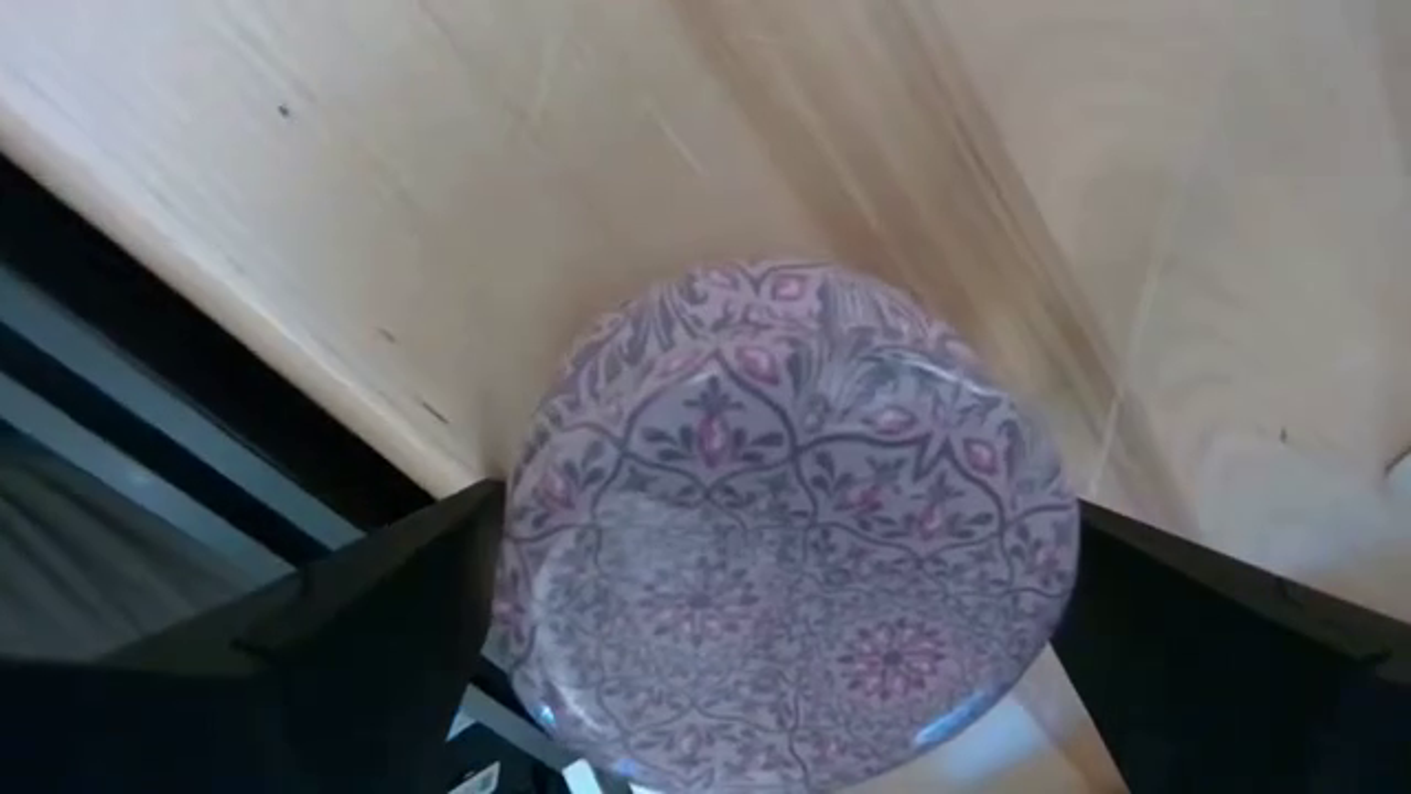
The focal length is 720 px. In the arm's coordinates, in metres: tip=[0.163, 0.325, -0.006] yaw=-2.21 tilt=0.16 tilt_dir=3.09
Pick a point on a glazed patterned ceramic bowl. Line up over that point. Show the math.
Glazed patterned ceramic bowl: pixel (790, 559)
Where the gripper would land: (771, 512)
Offset right in the image ≈ -0.002 m
Offset up in the image ≈ 0.013 m (measured parallel to the ground, though from here the point appears below the landing spot)
Image right, in the arm's axes = (cos(yaw), sin(yaw)) = (cos(-2.21), sin(-2.21)) = (-0.597, -0.803)
Image up, in the arm's axes = (-sin(yaw), cos(yaw)) = (0.803, -0.597)
Move = offset right × image right + offset up × image up = -0.002 × (-0.597, -0.803) + 0.013 × (0.803, -0.597) = (0.012, -0.006) m
New position = tip + move = (0.163, 0.325) + (0.012, -0.006) = (0.175, 0.319) m
Distance to move = √(0.012² + (-0.006)²) = 0.013 m
Already lined up (within 0.02 m)? 0.013 < 0.02, so yes
